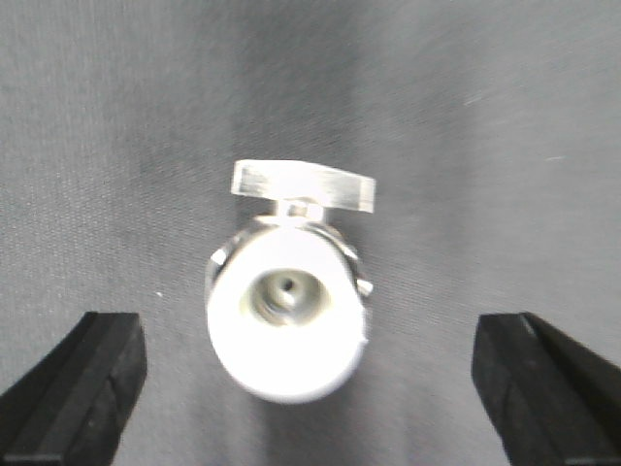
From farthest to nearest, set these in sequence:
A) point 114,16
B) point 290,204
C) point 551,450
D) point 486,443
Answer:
1. point 486,443
2. point 114,16
3. point 290,204
4. point 551,450

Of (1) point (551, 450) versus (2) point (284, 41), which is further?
(2) point (284, 41)

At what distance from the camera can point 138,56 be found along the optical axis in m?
0.229

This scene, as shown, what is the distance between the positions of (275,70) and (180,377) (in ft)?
0.526

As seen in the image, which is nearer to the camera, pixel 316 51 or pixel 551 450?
pixel 551 450

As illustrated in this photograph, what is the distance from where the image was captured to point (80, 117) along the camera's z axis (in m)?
0.231

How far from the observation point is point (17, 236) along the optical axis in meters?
0.236

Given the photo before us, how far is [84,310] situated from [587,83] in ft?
0.884

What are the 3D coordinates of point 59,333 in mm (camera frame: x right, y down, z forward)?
(-125, 58, 242)

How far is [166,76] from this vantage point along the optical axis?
0.230 m

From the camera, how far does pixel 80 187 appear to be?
235 mm

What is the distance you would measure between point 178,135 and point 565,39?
19.1 centimetres

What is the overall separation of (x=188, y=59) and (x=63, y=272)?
12.1 centimetres

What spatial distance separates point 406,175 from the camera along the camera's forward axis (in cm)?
23.7

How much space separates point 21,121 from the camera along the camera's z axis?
0.230 metres

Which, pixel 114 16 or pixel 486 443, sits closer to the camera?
pixel 114 16

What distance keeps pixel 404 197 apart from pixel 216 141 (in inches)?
3.77

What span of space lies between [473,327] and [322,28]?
0.541ft

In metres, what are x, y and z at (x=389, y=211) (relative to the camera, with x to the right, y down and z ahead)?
(0.040, -0.003, 0.238)

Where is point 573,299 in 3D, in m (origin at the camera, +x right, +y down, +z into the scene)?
(0.131, 0.041, 0.241)

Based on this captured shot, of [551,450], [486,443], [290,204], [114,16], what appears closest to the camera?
[551,450]

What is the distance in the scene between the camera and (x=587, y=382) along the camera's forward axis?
0.083 metres

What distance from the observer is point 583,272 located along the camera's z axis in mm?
241
